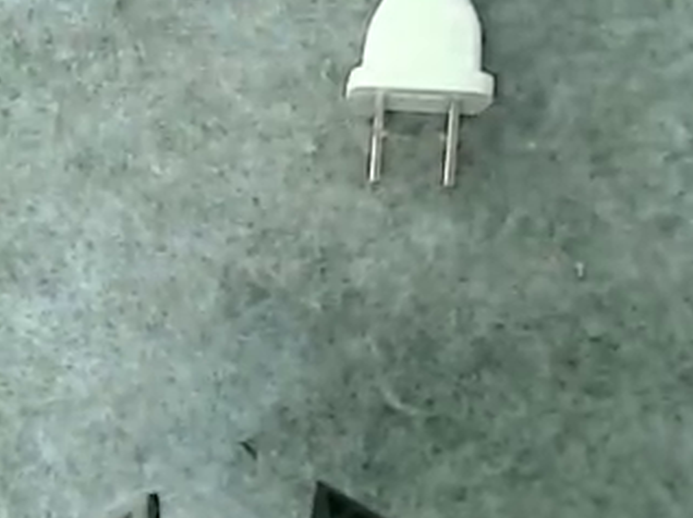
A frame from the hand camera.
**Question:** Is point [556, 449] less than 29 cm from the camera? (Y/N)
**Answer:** Y.

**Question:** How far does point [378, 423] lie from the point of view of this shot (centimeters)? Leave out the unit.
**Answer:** 14.0

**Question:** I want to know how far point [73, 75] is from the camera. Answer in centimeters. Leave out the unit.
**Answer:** 14.3

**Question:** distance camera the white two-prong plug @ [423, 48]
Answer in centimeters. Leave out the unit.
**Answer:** 14.0

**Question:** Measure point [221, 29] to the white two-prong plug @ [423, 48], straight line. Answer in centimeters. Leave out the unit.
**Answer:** 2.9

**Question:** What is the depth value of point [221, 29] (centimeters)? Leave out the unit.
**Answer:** 14.5

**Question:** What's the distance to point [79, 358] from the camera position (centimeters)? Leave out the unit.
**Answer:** 13.9

